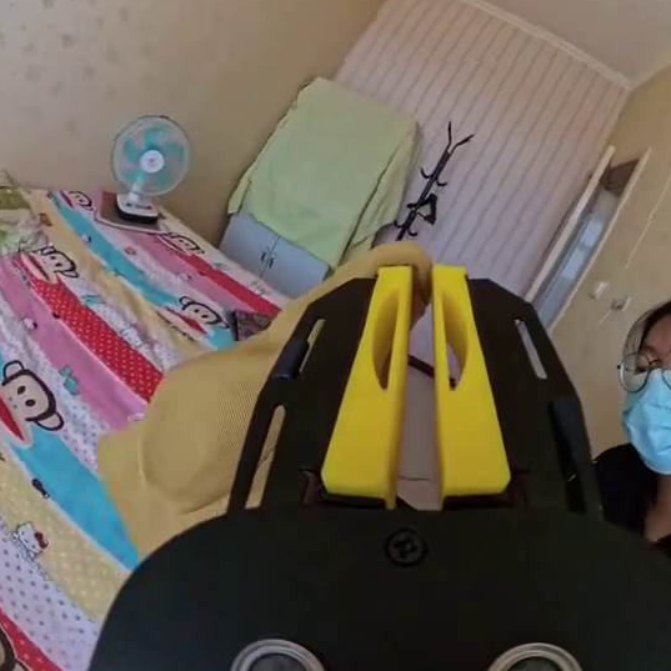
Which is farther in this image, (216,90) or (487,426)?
(216,90)

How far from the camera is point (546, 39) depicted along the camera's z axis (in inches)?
69.26

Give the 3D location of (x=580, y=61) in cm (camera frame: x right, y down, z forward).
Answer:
(182.7, -212.1, 172.0)

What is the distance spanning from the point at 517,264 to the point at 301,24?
2416mm

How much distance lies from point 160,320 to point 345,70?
2.59 m

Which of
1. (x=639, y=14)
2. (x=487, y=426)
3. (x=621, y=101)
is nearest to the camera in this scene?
(x=487, y=426)

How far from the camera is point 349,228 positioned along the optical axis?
2.46 meters

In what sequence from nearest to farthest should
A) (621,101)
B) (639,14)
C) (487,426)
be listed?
1. (487,426)
2. (639,14)
3. (621,101)

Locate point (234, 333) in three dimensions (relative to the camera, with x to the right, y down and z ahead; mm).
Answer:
(-370, -3, 1287)

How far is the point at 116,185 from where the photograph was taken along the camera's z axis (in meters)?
1.65

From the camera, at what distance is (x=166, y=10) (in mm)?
1164

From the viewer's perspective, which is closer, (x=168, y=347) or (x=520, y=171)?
(x=168, y=347)

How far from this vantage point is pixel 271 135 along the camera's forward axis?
2486 millimetres

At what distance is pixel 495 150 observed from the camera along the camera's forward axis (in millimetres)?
2187

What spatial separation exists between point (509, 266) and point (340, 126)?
5.549 ft

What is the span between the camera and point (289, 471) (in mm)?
72

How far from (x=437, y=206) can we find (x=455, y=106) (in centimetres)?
81.8

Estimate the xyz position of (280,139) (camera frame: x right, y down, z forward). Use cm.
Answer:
(-48.6, -147.2, 245.9)

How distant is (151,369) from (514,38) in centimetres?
317.0

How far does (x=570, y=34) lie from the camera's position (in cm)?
156.5

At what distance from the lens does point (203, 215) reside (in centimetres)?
250.6

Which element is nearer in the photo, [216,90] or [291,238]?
[216,90]

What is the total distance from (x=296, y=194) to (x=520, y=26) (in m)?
2.29
